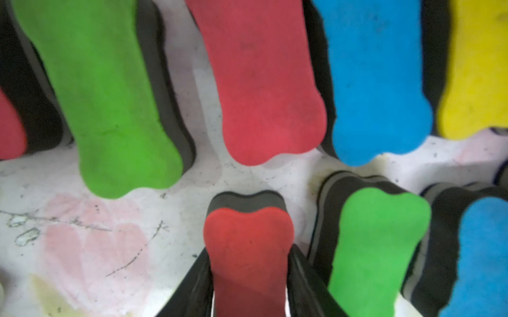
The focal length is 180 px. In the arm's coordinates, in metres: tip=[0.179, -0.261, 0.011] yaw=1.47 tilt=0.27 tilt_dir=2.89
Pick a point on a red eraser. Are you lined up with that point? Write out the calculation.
Red eraser: pixel (248, 241)
Where the gripper would land: (250, 255)
Gap right in the picture ≈ -0.002 m
Gap up in the picture ≈ 0.022 m
Picture right, in the arm's axes = (cos(yaw), sin(yaw)) = (cos(1.47), sin(1.47)) = (0.101, 0.995)
Picture up, in the arm's axes = (-sin(yaw), cos(yaw)) = (-0.995, 0.101)
Move = gap right × picture right + gap up × picture up = -0.002 × (0.101, 0.995) + 0.022 × (-0.995, 0.101) = (-0.022, 0.000) m
Goal = tip + move = (0.179, -0.261) + (-0.022, 0.000) = (0.157, -0.261) m
Distance to move = √((-0.022)² + 0.000²) = 0.022 m
Lined up (within 0.02 m)? 0.022 ≥ 0.02, so no
